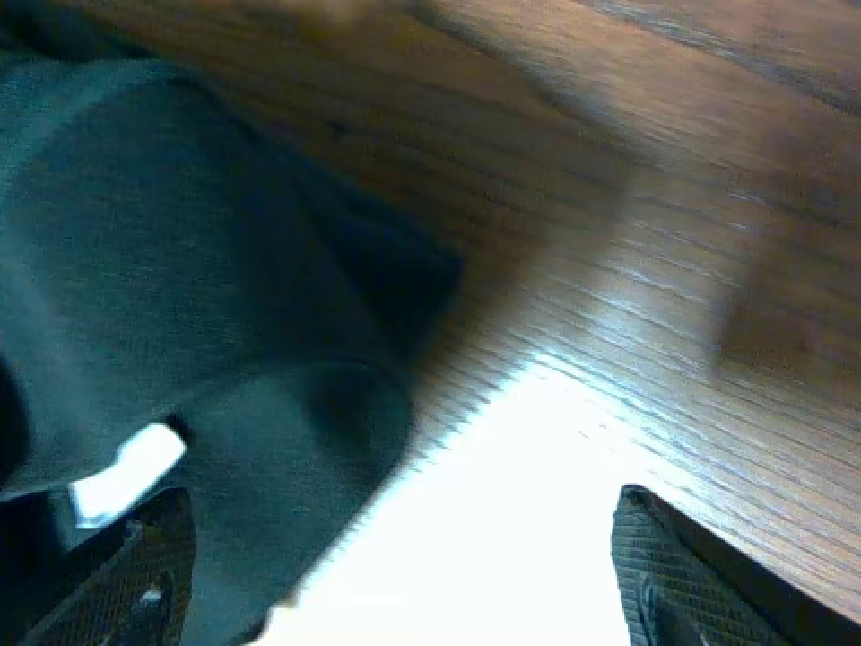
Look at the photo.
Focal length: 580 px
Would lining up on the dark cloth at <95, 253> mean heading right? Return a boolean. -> False
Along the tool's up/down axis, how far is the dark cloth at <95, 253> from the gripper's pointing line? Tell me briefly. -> Should be 3.7 centimeters up.
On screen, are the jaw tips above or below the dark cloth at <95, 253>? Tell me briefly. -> The jaw tips appear below the dark cloth at <95, 253> in the picture.
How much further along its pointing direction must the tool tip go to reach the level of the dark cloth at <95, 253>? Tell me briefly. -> 3.4 centimeters.
